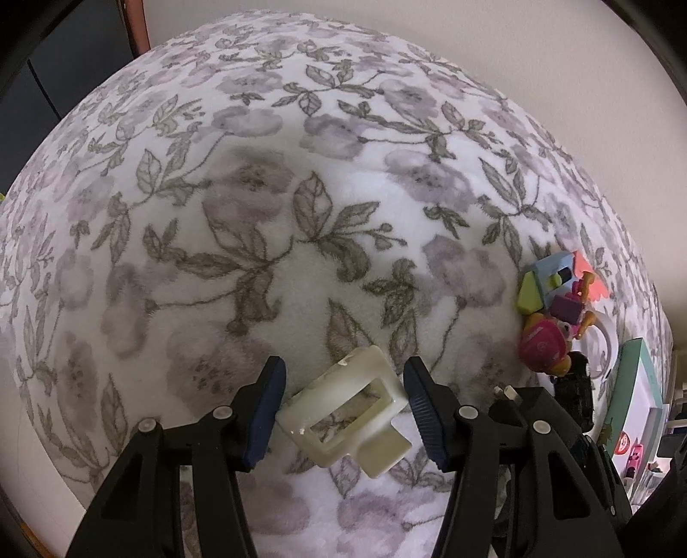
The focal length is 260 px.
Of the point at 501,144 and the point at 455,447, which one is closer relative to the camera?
the point at 455,447

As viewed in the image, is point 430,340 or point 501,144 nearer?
point 430,340

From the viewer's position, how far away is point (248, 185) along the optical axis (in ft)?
0.519

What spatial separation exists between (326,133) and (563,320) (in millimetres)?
224

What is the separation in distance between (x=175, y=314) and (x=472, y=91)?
403mm

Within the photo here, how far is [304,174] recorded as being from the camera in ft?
0.542

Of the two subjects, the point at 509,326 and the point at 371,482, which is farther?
the point at 509,326

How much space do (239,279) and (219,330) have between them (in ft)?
0.102

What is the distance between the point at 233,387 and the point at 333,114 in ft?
0.714

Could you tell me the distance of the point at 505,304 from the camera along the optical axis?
16.0 centimetres

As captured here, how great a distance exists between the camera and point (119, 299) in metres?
0.127

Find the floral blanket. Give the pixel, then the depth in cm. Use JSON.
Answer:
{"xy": [301, 172], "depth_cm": 16.5}

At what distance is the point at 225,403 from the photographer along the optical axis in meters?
0.123

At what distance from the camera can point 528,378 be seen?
0.487 ft

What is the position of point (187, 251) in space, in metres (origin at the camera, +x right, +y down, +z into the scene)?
(-0.096, -0.027, 0.142)

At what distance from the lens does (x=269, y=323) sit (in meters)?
0.138

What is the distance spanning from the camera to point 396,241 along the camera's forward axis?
16.0cm

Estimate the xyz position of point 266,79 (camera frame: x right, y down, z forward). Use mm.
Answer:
(-77, -221, 195)
